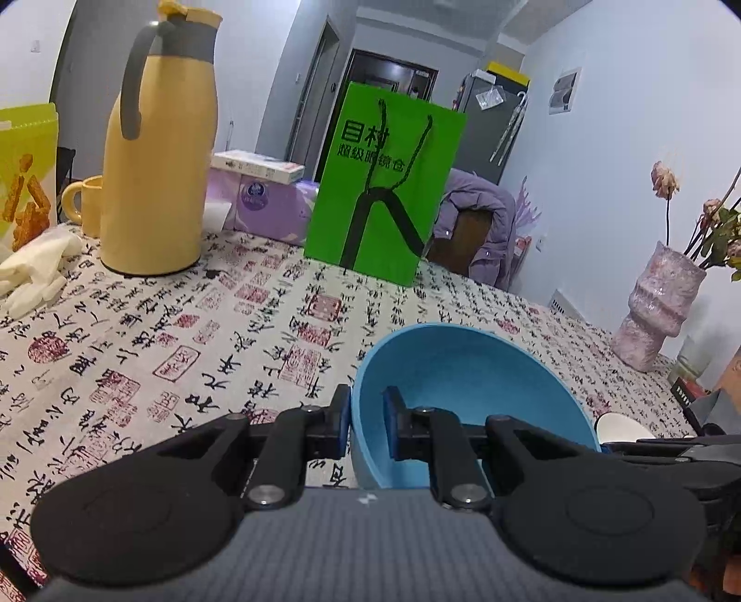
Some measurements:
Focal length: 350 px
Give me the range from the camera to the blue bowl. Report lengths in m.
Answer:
0.222 metres.
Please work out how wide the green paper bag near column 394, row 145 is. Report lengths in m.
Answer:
0.175 metres.
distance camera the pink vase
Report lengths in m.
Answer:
0.478 metres.
